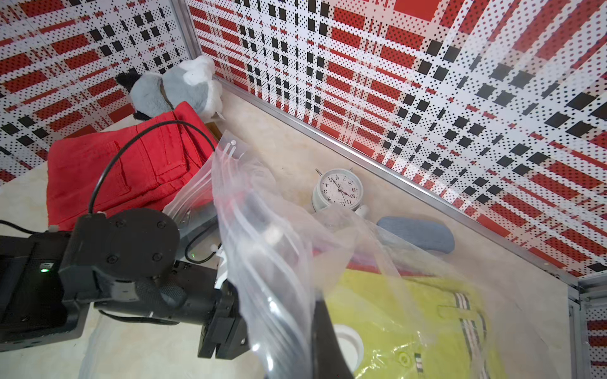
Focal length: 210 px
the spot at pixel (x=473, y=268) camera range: 45.8 centimeters
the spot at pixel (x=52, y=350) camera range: 33.5 centimeters
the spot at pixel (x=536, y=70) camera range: 31.7 centimeters
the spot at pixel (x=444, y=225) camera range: 51.5 centimeters
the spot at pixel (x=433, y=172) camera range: 52.9 centimeters
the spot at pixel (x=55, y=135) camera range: 55.2 centimeters
